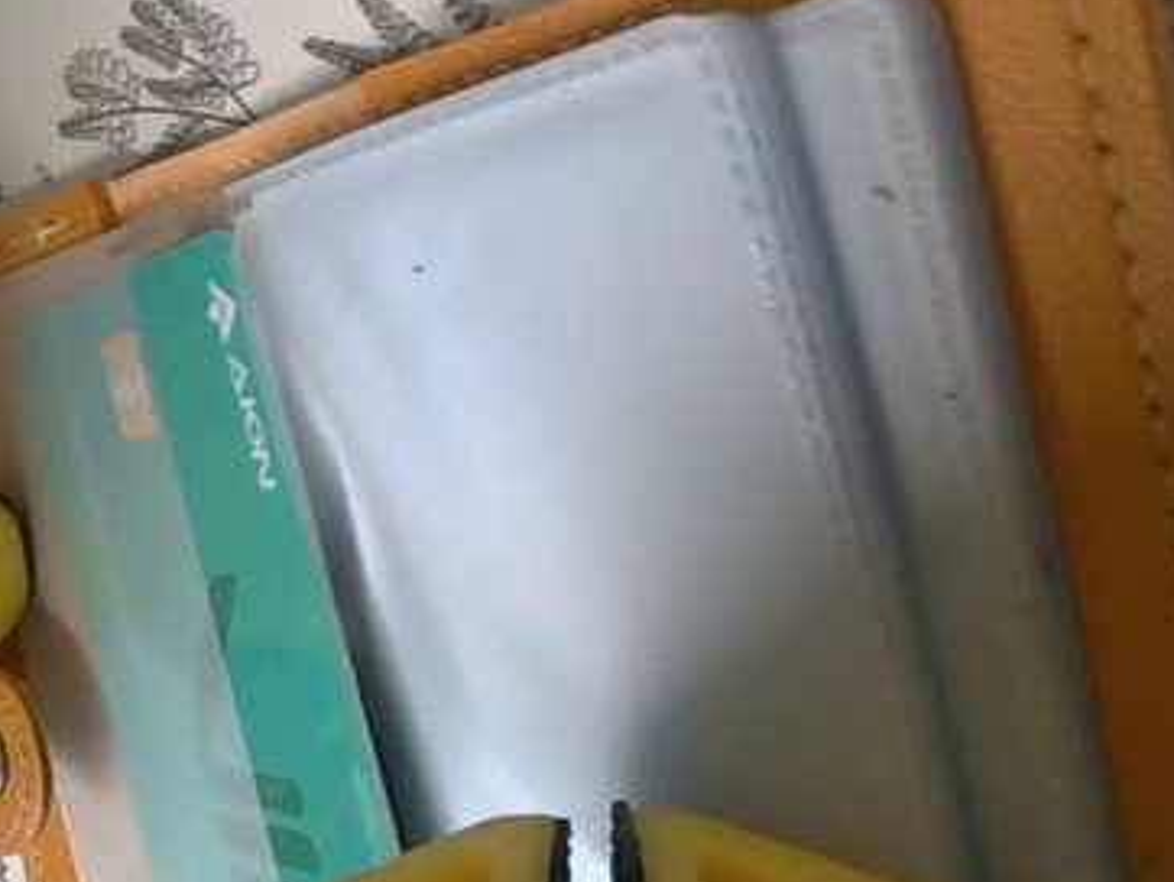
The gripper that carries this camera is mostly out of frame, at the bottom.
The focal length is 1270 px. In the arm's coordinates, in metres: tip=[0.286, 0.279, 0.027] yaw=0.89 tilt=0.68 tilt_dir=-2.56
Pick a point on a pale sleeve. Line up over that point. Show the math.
Pale sleeve: pixel (601, 488)
Where the gripper would land: (632, 838)
Error right in the picture ~ -0.001 m
Error up in the picture ~ 0.029 m
Picture right, in the arm's axes = (cos(yaw), sin(yaw)) = (cos(0.89), sin(0.89)) = (0.629, 0.777)
Picture up, in the arm's axes = (-sin(yaw), cos(yaw)) = (-0.777, 0.629)
Move = error right * picture right + error up * picture up = -0.001 * (0.629, 0.777) + 0.029 * (-0.777, 0.629) = (-0.023, 0.017) m
Goal = tip + move = (0.286, 0.279) + (-0.023, 0.017) = (0.263, 0.296) m
Length of the move = sqrt((-0.023)**2 + 0.017**2) = 0.029 m
Lined up already (within 0.02 m)? 0.029 >= 0.02, so no
